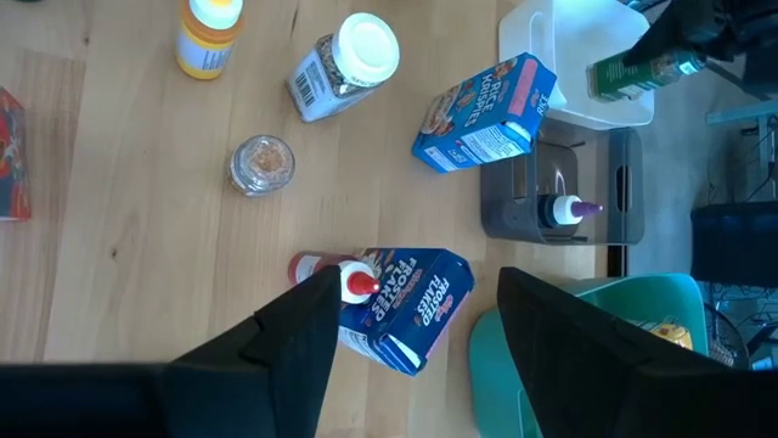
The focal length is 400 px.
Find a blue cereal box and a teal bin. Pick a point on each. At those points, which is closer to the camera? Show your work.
Blue cereal box: pixel (484, 116), depth ≈ 32.0 cm
Teal bin: pixel (652, 298), depth ≈ 47.8 cm
Comparison: 32.0 < 47.8
Closer: blue cereal box
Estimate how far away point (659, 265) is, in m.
2.34
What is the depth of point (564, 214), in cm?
36.9
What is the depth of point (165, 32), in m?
0.29
